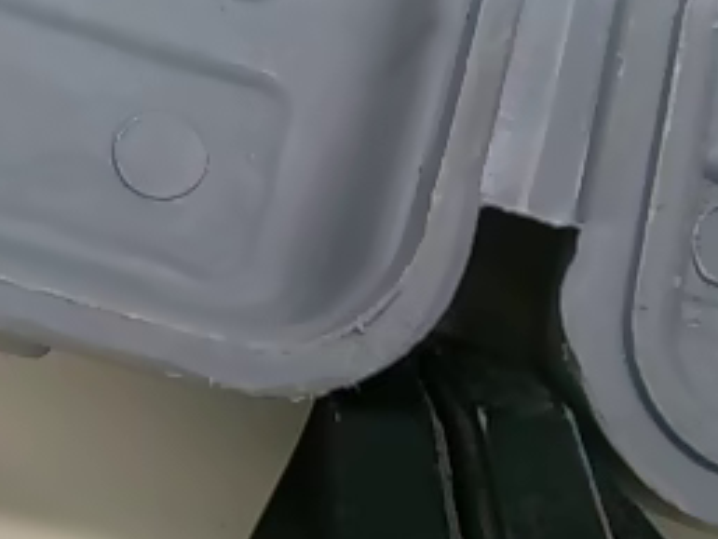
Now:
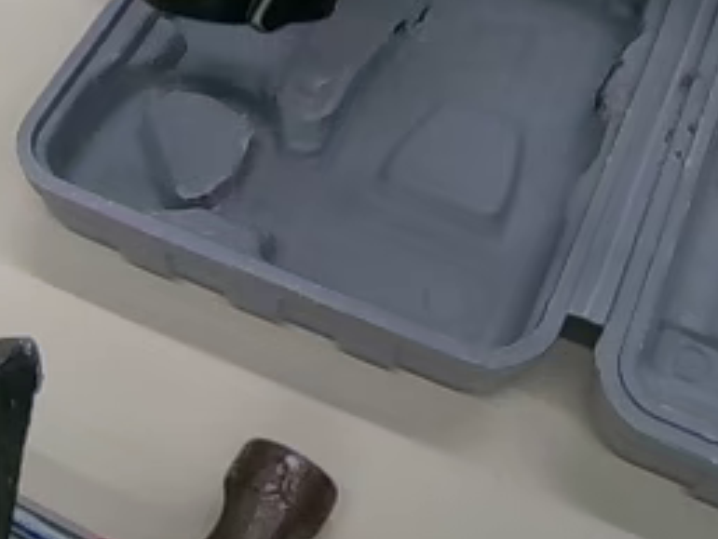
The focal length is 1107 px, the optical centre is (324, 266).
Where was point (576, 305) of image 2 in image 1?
[500, 179]
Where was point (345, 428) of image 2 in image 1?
out of view
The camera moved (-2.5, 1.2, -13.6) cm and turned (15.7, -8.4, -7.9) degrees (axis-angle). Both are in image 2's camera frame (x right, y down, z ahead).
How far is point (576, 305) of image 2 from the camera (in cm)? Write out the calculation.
Match in image 1: (500, 179)
Lens distortion: small
Without the rotation = (500, 179) rotated by (-15.7, 8.4, 7.9) degrees = (667, 526)
Shift in y = 526 − 305 = 221 px
Pixels from centre = 526 − 266 = 260 px
Depth = (focal length × move down − pixels from centre × move ahead) / shift = (1107 × 1.2 − 260 × (-13.6)) / 221 = (1328.4 − (-3536)) / 221 = 4864.4 / 221 = 22.0 cm
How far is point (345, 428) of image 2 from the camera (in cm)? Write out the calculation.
Match in image 1: out of view, so can't triangulate
Estimated depth ≈ 21.9 cm
